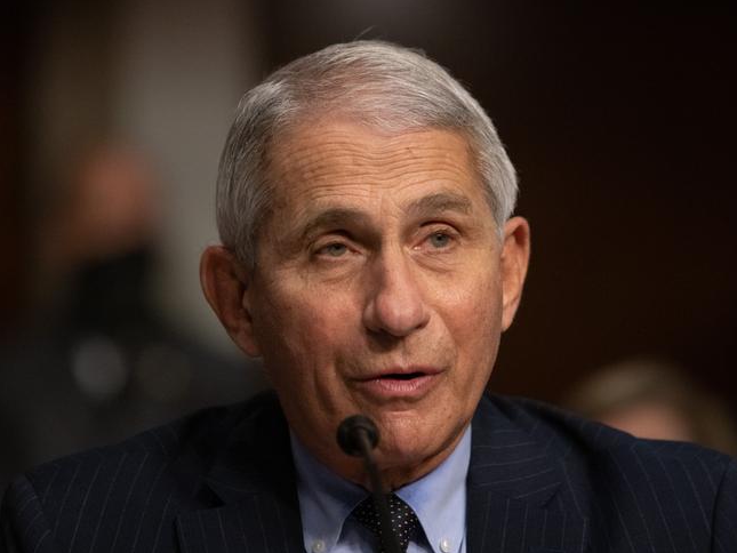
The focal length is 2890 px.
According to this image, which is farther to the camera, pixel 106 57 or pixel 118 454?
pixel 106 57

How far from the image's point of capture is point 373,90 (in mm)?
4562

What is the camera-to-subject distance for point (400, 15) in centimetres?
1033

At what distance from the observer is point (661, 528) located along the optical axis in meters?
4.77

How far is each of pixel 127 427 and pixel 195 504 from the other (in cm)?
364

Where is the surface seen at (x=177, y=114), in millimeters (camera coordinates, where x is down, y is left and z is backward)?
(-614, 724, -10961)

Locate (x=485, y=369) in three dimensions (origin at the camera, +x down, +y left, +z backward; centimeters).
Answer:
(15, -19, -460)

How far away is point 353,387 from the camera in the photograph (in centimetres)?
440

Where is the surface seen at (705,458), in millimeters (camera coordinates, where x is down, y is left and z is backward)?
(319, -589, -5049)

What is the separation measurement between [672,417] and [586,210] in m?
3.60

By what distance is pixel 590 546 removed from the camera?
475 cm

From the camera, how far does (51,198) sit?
10594mm

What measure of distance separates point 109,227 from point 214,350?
54 cm

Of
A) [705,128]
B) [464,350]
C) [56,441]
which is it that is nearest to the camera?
[464,350]

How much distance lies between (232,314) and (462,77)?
5.34 m

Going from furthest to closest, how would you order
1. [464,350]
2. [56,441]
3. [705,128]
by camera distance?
[705,128] > [56,441] > [464,350]

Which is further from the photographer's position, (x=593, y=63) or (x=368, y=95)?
(x=593, y=63)

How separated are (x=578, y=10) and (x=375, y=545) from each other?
572 centimetres

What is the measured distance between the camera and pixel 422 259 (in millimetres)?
4475

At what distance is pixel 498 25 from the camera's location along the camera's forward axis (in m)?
10.2

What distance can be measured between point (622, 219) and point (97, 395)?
235cm

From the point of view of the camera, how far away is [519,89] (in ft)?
33.6

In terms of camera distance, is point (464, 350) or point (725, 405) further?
point (725, 405)
